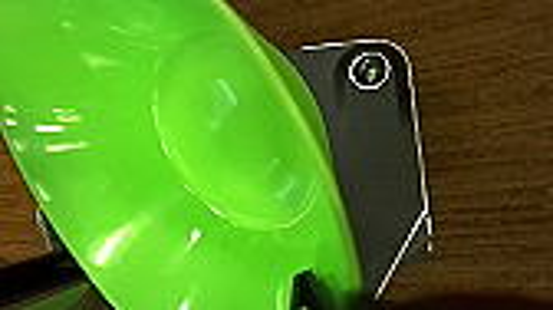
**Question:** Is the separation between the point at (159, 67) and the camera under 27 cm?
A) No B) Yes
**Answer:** B

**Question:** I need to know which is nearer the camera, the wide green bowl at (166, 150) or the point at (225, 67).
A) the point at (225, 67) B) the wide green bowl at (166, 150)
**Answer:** A

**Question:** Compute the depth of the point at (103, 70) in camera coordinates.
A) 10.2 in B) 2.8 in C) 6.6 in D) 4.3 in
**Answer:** C

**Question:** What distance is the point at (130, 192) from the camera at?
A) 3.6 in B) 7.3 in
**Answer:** B

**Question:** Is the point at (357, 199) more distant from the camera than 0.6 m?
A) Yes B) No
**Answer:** B

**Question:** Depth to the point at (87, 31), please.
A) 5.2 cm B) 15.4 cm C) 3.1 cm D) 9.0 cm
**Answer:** B

